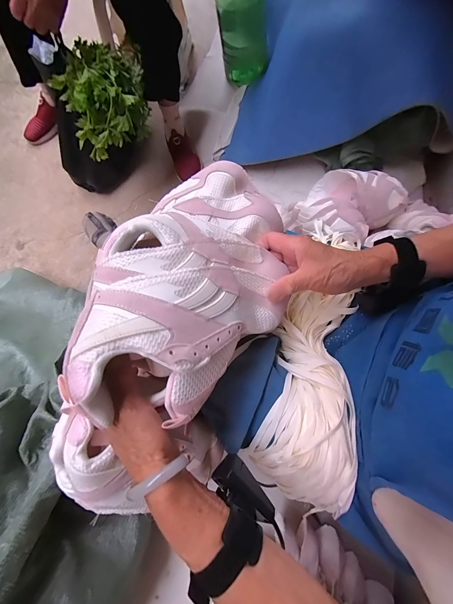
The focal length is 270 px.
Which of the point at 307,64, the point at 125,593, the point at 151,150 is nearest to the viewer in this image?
the point at 125,593

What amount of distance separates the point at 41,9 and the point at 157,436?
2.607ft

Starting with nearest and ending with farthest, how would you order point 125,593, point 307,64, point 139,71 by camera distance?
point 125,593 → point 139,71 → point 307,64

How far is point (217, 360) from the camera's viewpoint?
0.848ft

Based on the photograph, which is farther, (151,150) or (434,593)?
(151,150)

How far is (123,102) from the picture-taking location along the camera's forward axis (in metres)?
0.629

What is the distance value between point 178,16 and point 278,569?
4.799 ft

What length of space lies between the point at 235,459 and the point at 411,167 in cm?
102.1

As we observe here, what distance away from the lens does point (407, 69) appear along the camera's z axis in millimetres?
875

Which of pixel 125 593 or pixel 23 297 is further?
pixel 23 297

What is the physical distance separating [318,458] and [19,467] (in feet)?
1.812

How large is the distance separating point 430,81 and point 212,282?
1.167 m

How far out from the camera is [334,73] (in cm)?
100.4

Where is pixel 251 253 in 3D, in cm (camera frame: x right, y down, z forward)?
(2.9, -5.6, 30.9)

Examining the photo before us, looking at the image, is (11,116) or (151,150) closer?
(151,150)

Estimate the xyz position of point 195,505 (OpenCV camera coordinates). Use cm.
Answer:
(-2.6, 17.1, 22.5)

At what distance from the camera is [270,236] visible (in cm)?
32.4

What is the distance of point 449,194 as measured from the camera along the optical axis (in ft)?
2.606

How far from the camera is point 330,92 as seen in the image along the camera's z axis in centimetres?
109.3

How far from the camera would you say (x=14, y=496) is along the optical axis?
0.481m

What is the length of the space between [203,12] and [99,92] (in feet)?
3.330

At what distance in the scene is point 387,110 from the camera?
109.1 centimetres

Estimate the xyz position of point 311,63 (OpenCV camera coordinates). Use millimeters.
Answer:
(318, -896, 1009)
